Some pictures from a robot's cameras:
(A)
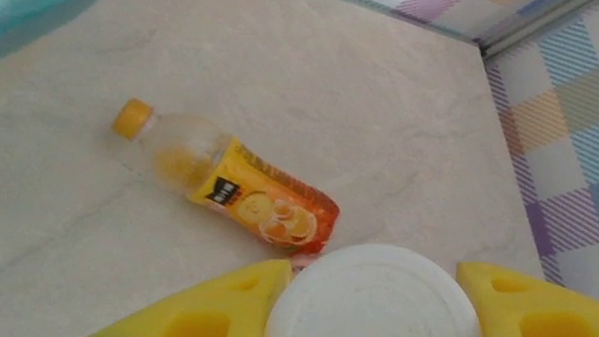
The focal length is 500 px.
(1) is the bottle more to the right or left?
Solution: Left.
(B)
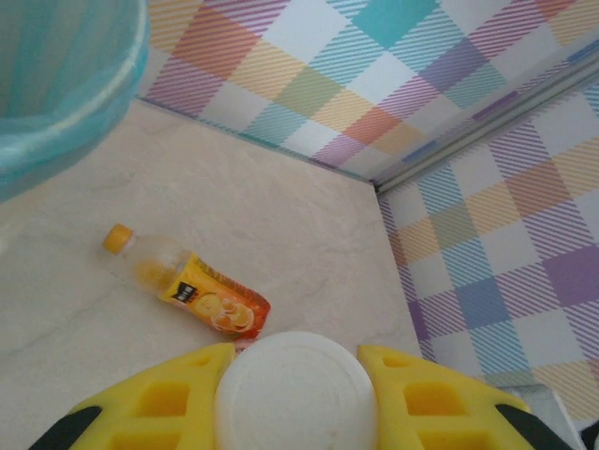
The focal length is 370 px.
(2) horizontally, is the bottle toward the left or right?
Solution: Left.
